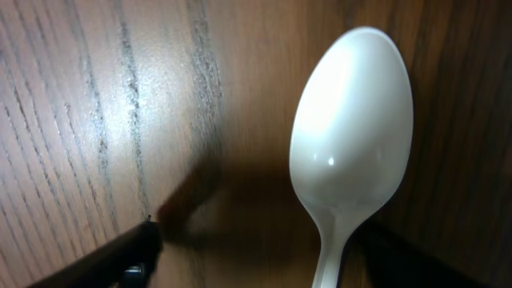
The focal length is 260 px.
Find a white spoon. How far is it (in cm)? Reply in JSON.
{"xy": [353, 124], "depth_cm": 8.1}
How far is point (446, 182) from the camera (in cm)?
8.8
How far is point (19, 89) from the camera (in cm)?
8.3
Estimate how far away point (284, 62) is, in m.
0.077
